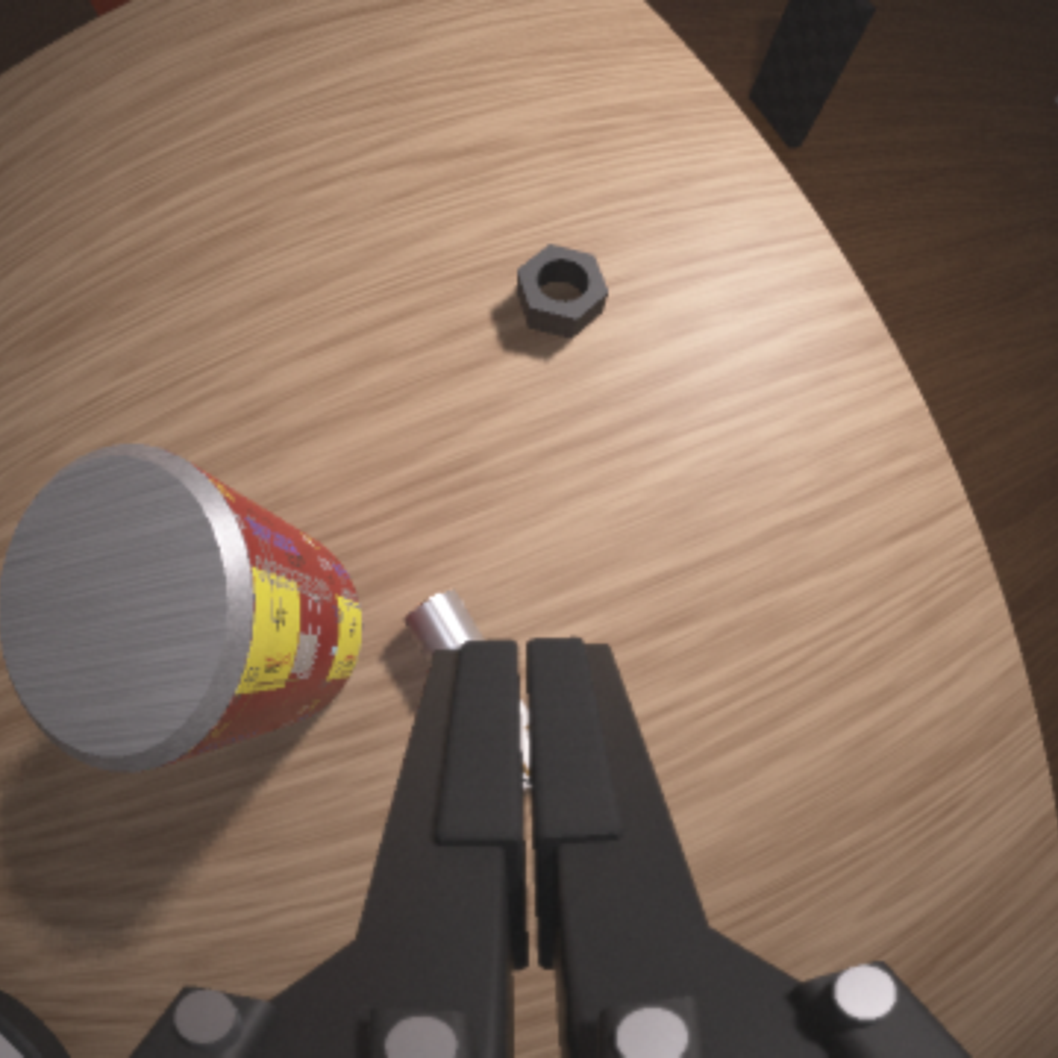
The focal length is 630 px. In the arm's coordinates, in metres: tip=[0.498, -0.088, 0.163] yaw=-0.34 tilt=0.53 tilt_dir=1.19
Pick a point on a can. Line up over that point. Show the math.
Can: pixel (168, 612)
Spot straight below the gripper: (512, 673)
Offset right in the picture ~ -0.071 m
Offset up in the picture ~ 0.016 m
Picture right, in the arm's axes = (cos(yaw), sin(yaw)) = (cos(-0.34), sin(-0.34)) = (0.943, -0.333)
Picture up, in the arm's axes = (-sin(yaw), cos(yaw)) = (0.333, 0.943)
Move = offset right * picture right + offset up * picture up = -0.071 * (0.943, -0.333) + 0.016 * (0.333, 0.943) = (-0.062, 0.039) m
New position = tip + move = (0.498, -0.088) + (-0.062, 0.039) = (0.436, -0.049) m
Distance to move = sqrt((-0.062)**2 + 0.039**2) = 0.073 m
Lined up to begin with (within 0.02 m)? 0.073 >= 0.02, so no
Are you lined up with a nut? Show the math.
Nut: pixel (571, 274)
Spot straight below the gripper: (512, 673)
Offset right in the picture ~ 0.028 m
Offset up in the picture ~ 0.156 m
Picture right, in the arm's axes = (cos(yaw), sin(yaw)) = (cos(-0.34), sin(-0.34)) = (0.943, -0.333)
Picture up, in the arm's axes = (-sin(yaw), cos(yaw)) = (0.333, 0.943)
Move = offset right * picture right + offset up * picture up = 0.028 * (0.943, -0.333) + 0.156 * (0.333, 0.943) = (0.078, 0.138) m
New position = tip + move = (0.498, -0.088) + (0.078, 0.138) = (0.576, 0.050) m
Distance to move = sqrt(0.078**2 + 0.138**2) = 0.159 m
Lined up (within 0.02 m)? 0.159 >= 0.02, so no
